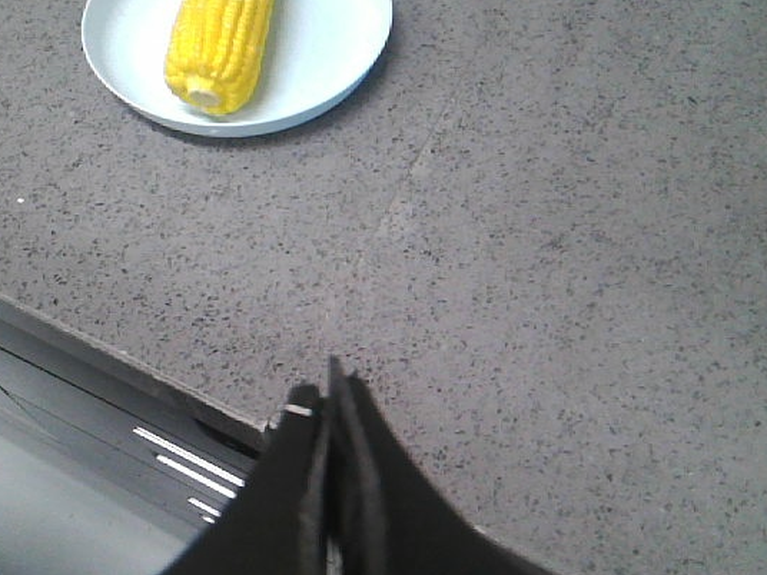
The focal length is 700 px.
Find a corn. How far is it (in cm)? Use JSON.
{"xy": [213, 60], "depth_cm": 36.6}
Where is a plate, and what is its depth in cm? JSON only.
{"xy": [334, 9], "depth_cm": 44.5}
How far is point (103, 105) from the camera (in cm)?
41.0
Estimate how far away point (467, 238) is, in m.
0.354
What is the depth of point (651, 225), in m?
0.356
